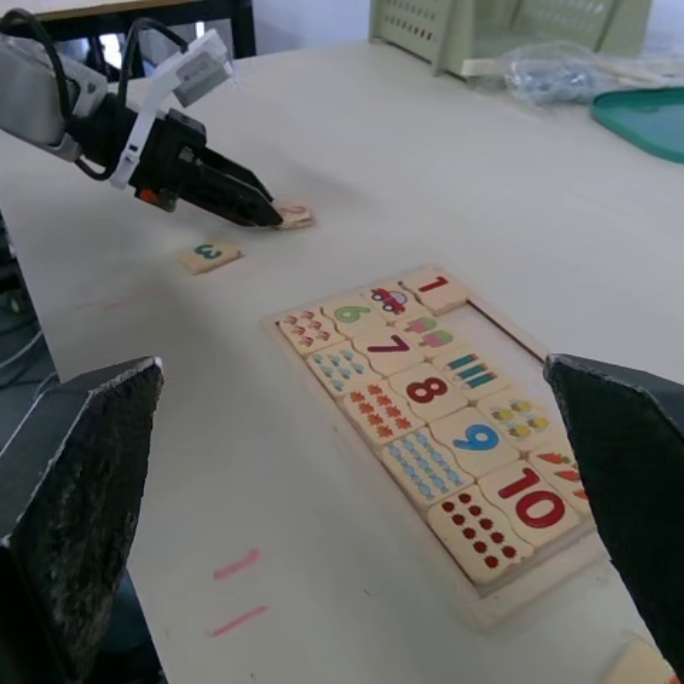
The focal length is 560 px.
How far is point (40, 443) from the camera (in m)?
0.065
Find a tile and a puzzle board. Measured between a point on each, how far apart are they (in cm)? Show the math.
Tile: at (476, 533), depth ≈ 22.3 cm
Puzzle board: at (425, 378), depth ≈ 29.0 cm
Offset in the image plane ≈ 5.8 cm
Depth offset = 29.0 - 22.3 = 6.7 cm
Distance = √(offset in the image plane² + depth offset²) = √(5.8² + 6.7²) = 8.9 cm
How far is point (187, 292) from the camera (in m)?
0.365
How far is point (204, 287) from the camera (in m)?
0.369
